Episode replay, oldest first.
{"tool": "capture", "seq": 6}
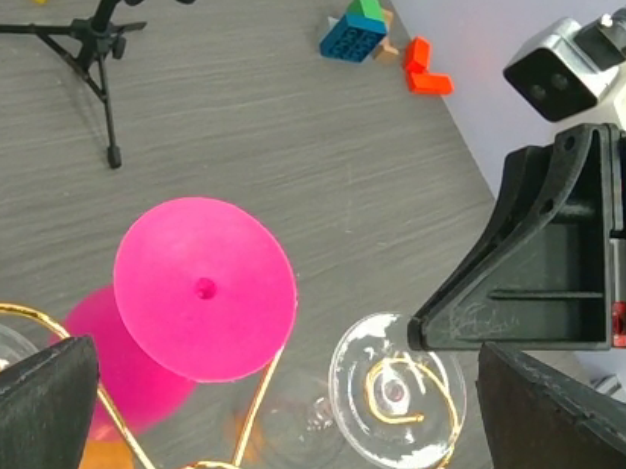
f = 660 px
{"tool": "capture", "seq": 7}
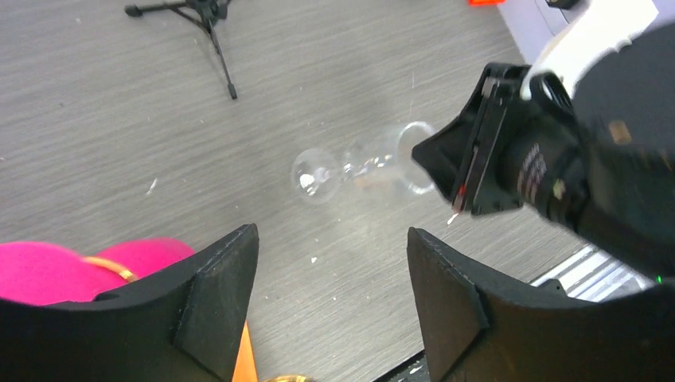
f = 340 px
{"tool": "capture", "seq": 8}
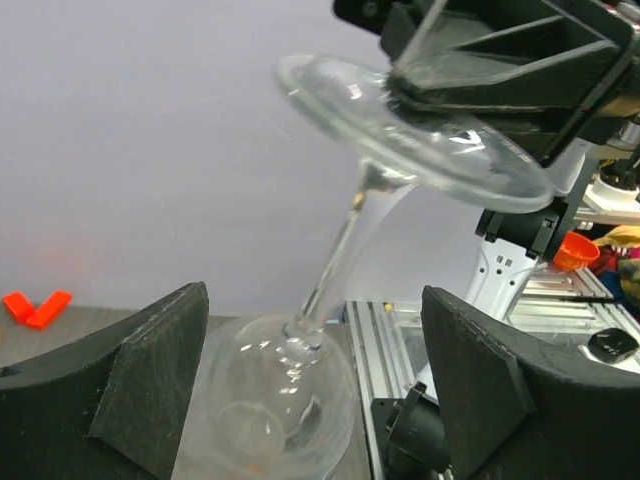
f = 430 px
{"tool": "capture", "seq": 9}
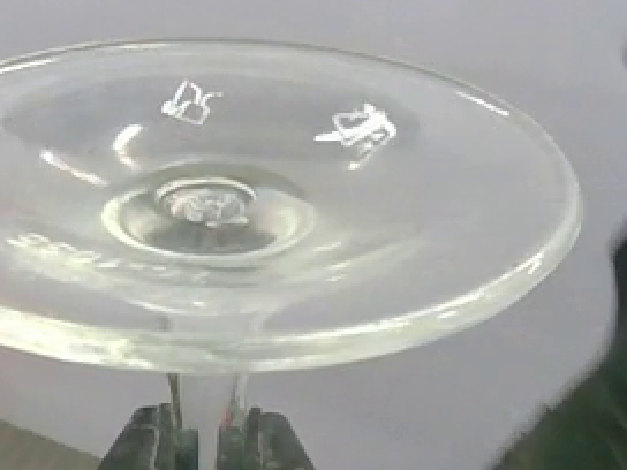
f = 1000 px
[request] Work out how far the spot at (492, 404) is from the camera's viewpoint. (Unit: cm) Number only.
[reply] 70.6
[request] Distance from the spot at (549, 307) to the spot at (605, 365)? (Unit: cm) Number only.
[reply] 45.2
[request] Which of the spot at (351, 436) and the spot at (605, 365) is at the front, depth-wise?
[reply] spot at (605, 365)
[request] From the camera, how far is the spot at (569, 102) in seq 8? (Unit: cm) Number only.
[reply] 14.4
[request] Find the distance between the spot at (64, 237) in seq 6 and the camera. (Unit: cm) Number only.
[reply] 59.4
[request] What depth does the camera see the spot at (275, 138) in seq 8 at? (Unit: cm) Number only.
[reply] 60.6
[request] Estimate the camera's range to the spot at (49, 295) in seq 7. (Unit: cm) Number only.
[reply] 12.6
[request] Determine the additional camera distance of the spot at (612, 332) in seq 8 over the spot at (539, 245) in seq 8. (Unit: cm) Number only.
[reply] 31.4
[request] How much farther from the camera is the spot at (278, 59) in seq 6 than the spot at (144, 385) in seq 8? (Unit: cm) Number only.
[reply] 73.6
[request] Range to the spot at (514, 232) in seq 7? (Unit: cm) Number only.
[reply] 57.6
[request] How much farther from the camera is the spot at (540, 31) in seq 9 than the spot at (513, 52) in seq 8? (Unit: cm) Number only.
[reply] 45.3
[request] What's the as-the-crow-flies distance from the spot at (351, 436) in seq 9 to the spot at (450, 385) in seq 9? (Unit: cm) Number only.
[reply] 8.9
